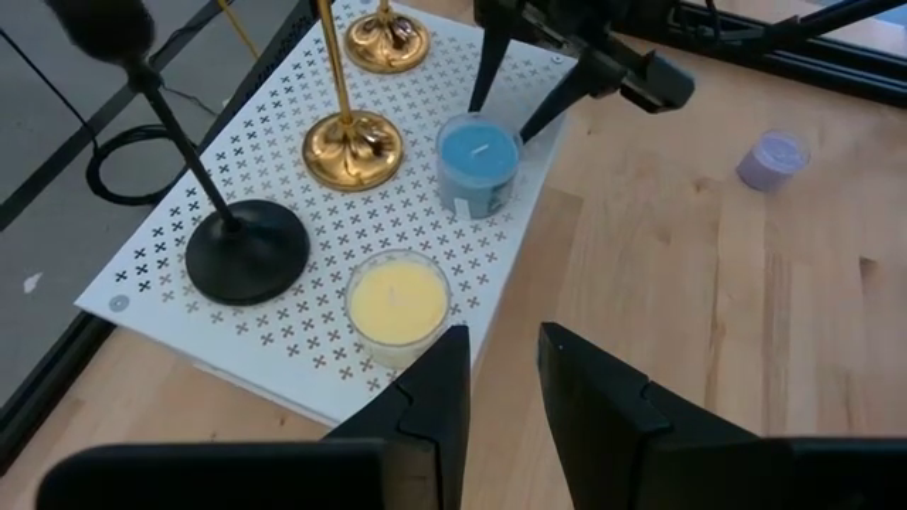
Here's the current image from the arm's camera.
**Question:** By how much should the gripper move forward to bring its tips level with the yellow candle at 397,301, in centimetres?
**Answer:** 10.2

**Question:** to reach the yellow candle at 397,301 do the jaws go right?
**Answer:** no

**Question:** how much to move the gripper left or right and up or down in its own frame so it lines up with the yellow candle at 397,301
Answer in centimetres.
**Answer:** left: 3.9; down: 3.8

